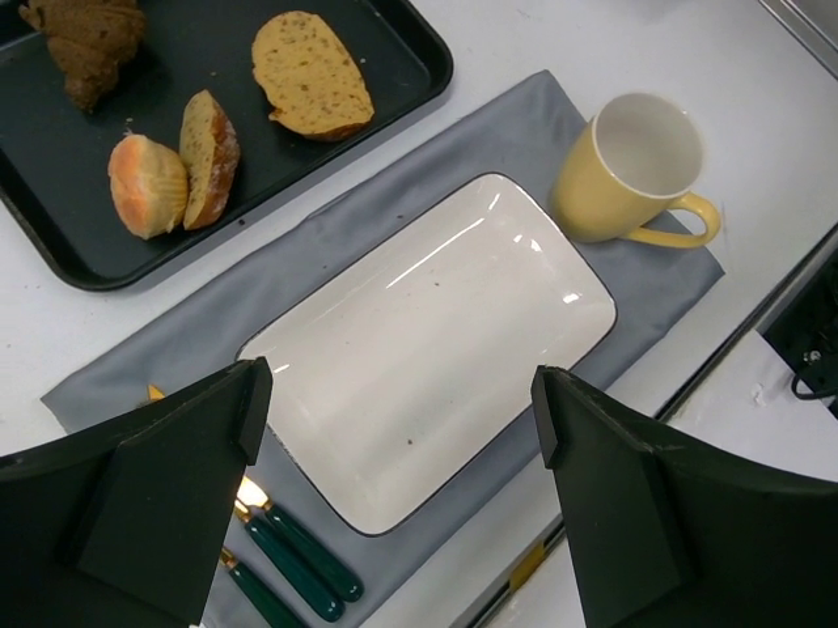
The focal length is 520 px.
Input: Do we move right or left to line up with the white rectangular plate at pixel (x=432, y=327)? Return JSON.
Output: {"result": "right"}
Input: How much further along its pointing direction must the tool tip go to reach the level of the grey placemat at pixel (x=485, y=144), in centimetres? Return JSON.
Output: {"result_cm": 29.8}
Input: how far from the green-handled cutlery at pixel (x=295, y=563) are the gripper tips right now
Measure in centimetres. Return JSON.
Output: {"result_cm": 23.8}
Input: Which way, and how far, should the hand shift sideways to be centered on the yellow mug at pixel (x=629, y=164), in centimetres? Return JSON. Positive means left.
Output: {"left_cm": -16.3}
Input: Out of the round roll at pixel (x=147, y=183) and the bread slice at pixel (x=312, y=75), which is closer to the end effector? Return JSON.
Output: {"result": "round roll"}
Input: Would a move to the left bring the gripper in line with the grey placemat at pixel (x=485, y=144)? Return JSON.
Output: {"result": false}
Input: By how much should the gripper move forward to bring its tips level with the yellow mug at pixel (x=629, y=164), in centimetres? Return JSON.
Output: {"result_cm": 25.6}
